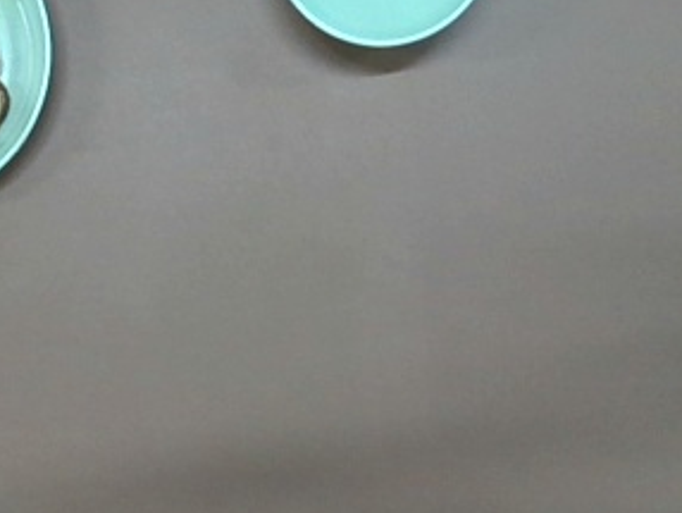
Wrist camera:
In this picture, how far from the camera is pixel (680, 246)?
63.7 cm
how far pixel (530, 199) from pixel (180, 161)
23.3 cm
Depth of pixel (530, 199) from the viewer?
62.9 cm
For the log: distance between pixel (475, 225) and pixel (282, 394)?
17.1 cm
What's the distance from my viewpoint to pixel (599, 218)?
63.3 cm
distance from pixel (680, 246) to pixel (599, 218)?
5.8 cm
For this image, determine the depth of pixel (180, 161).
61.2 cm
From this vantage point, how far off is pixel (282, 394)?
61.9 cm
